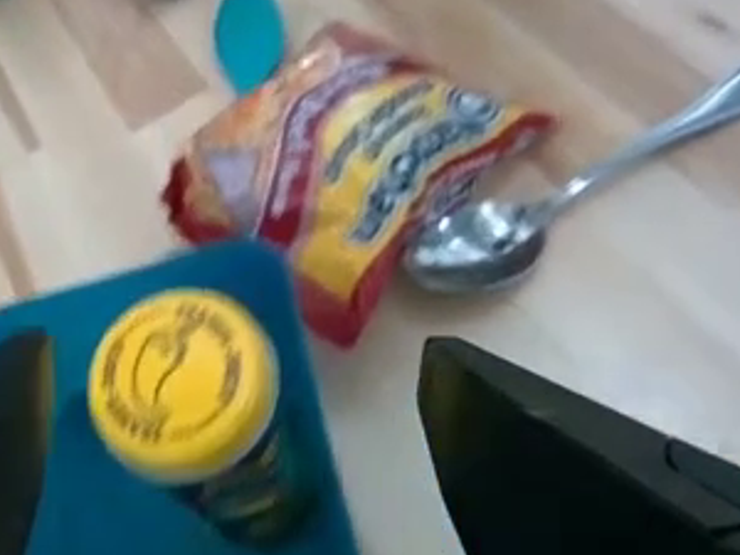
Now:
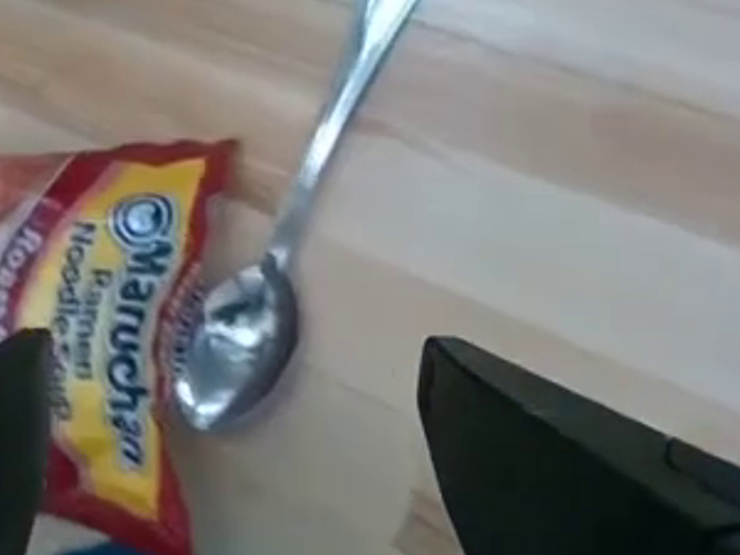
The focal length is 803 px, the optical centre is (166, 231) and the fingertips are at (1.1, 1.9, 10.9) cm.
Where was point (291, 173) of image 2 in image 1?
[586, 163]
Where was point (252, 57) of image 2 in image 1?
[607, 80]
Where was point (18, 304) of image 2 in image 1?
[345, 95]
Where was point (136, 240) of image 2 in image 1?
[462, 110]
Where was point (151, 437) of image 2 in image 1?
[389, 231]
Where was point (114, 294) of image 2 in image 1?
[426, 126]
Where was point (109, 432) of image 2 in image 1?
[359, 209]
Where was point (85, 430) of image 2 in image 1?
[341, 199]
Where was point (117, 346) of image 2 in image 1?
[410, 151]
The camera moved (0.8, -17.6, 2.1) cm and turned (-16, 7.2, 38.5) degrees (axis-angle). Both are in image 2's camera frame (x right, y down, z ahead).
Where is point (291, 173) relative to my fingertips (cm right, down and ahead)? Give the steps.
Match in image 1: (586, 163)
Lens distortion: small
Without the rotation = (586, 163) rotated by (16, -7.2, -38.5) degrees = (295, -285)
Disparity in y = -285 - 173 = -458 px
Pixels from centre = -285 - 231 = -516 px
Depth = (focal length · move down - pixels from centre · move ahead) / disparity = (803 · (-17.6) - (-516) · 2.1) / (-458) = (-14132.8 - (-1083.6)) / (-458) = -13049.2 / (-458) = 28.5 cm
Right of the camera = (x - centre x) · depth / focal length = (291 - 166) · 28.5 / 803 = 4.4 cm
Down from the camera = (y - centre y) · depth / focal length = (173 - 231) · 28.5 / 803 = -2.1 cm
From the fingertips = (right, down, depth) - fingertips = (4.4, -2.1, 28.5) - (1.1, 1.9, 10.9) = (3.3, -4.0, 17.6) cm
If I closed now, would that point be between the fingertips? no
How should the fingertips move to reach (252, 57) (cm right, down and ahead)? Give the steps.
Match in image 1: (607, 80)
Lens distortion: small
Without the rotation = (607, 80) rotated by (16, -7.2, -38.5) degrees = (263, -385)
Disparity in y = -385 - 57 = -442 px
Pixels from centre = -385 - 231 = -616 px
Depth = (focal length · move down - pixels from centre · move ahead) / disparity = (803 · (-17.6) - (-616) · 2.1) / (-442) = (-14132.8 - (-1293.6)) / (-442) = -12839.2 / (-442) = 29.0 cm
Right of the camera = (x - centre x) · depth / focal length = (252 - 166) · 29.0 / 803 = 3.1 cm
Down from the camera = (y - centre y) · depth / focal length = (57 - 231) · 29.0 / 803 = -6.3 cm
From the fingertips = (right, down, depth) - fingertips = (3.1, -6.3, 29.0) - (1.1, 1.9, 10.9) = (2.0, -8.2, 18.1) cm
If I closed now, would that point be between the fingertips? no
